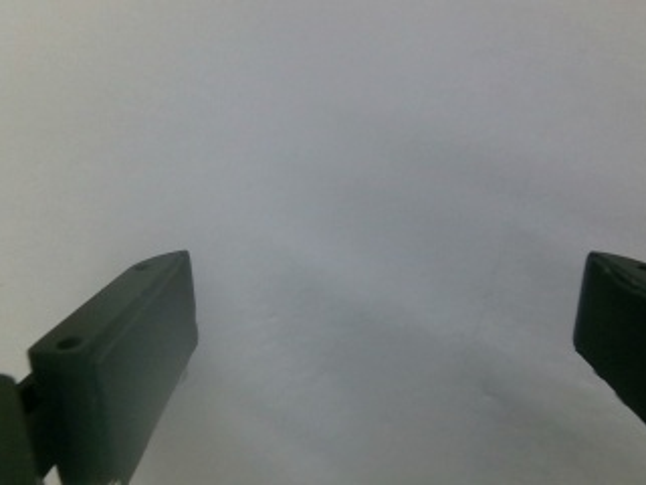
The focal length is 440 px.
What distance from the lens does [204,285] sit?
0.144 metres

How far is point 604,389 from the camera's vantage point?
0.388ft

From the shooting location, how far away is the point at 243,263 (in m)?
0.147

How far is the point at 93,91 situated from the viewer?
0.193m

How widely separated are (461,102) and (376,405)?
0.401 feet

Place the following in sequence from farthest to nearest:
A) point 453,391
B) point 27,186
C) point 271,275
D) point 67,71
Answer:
point 67,71, point 27,186, point 271,275, point 453,391

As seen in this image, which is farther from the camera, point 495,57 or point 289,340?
point 495,57

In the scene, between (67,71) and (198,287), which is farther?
(67,71)

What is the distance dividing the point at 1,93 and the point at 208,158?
0.106 metres

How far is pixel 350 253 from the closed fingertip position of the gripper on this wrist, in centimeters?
3.4

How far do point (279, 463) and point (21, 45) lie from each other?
0.221 metres

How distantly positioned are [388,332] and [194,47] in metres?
0.157

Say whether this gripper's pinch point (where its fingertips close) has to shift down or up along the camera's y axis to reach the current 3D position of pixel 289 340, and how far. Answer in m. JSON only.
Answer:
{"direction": "down", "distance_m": 0.023}

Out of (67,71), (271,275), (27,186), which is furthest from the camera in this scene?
(67,71)

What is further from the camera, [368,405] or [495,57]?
[495,57]

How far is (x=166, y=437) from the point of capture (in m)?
0.123

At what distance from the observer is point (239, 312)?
0.456ft

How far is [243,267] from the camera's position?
0.146m

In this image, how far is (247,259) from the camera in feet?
0.484

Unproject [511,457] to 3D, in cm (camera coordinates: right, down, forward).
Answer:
(5.0, 5.6, 11.2)

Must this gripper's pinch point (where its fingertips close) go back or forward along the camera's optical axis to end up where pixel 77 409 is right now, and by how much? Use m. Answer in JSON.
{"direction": "back", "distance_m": 0.050}

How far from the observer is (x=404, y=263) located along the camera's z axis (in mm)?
142

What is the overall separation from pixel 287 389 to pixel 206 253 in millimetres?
53

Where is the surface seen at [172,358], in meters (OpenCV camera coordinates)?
(-0.029, 0.023, 0.087)

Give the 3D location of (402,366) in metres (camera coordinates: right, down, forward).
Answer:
(0.023, 0.036, 0.126)

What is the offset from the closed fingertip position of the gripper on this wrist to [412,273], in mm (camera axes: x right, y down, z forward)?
(15, 4, 29)

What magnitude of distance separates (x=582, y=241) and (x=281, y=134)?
11.5 centimetres
